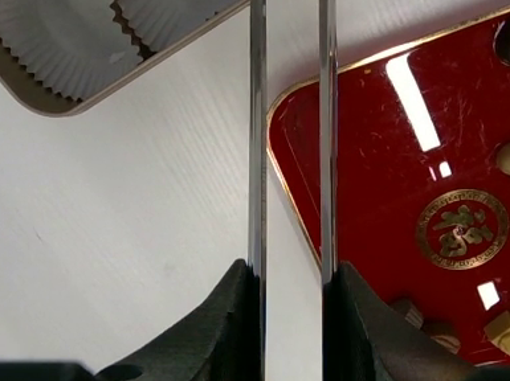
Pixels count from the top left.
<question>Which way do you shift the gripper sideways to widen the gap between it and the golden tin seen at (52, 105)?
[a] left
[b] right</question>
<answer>[b] right</answer>
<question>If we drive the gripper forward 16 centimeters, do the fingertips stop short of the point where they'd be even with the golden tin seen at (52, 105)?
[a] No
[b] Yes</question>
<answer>[a] No</answer>
